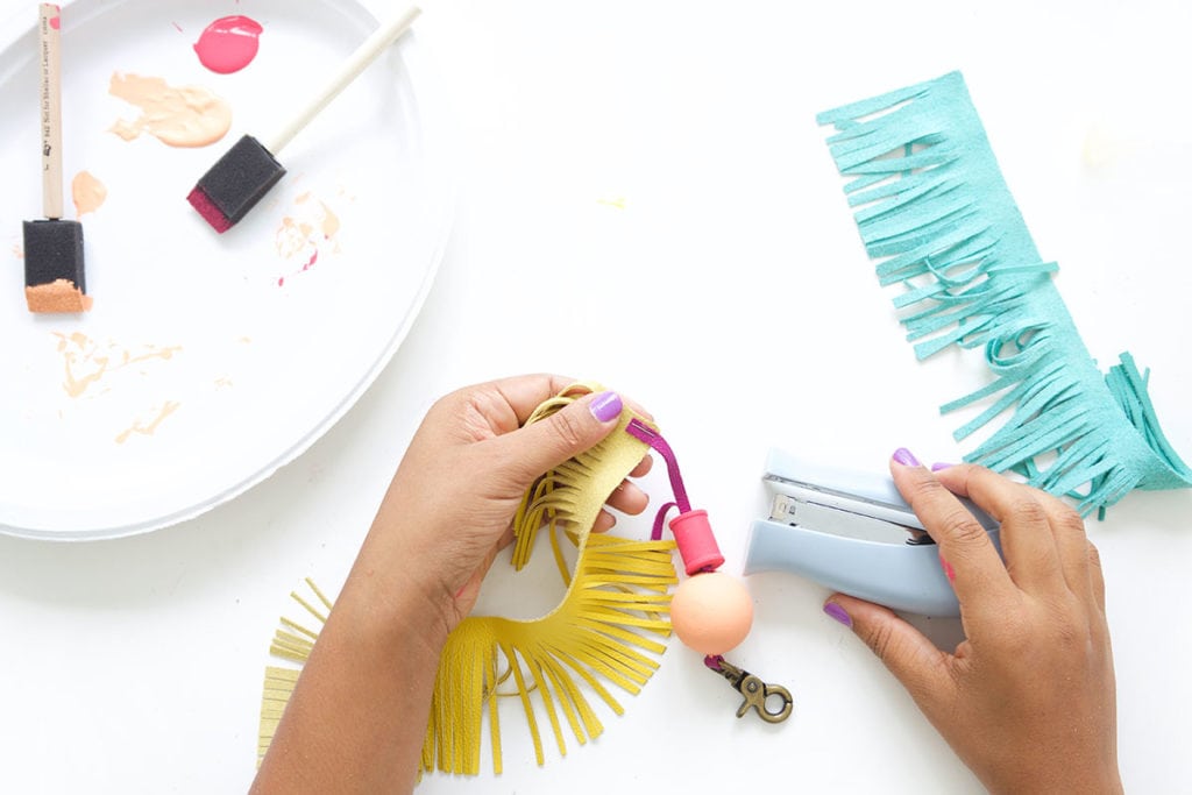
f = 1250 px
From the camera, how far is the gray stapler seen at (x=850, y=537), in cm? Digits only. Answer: 51.6
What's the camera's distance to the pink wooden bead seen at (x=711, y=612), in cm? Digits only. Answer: 49.6
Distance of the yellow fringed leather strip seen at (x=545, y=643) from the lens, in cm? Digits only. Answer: 52.8
